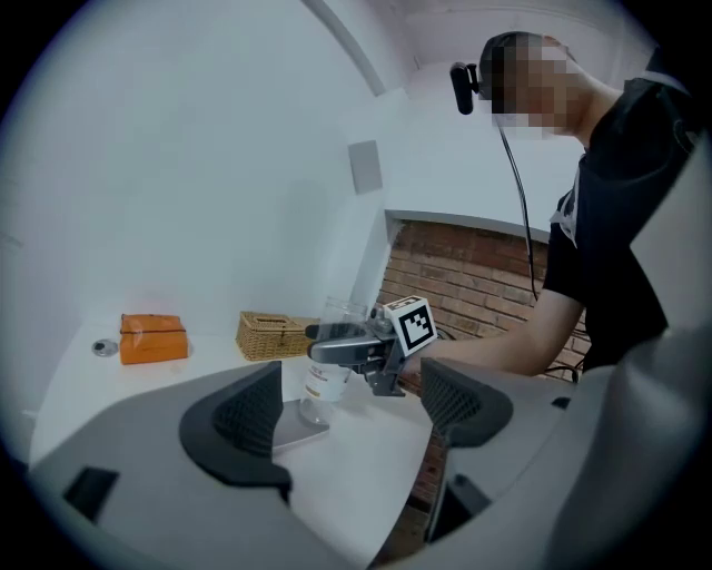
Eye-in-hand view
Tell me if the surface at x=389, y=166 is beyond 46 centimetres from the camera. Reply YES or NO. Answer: YES.
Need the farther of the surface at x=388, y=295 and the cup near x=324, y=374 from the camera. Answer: The surface at x=388, y=295.
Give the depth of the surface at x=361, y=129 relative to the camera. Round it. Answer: 60 centimetres.
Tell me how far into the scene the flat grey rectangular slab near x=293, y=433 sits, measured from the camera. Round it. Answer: 21 centimetres.
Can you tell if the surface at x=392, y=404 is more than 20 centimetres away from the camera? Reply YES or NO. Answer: YES.
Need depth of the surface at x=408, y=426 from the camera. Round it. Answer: 33 centimetres.
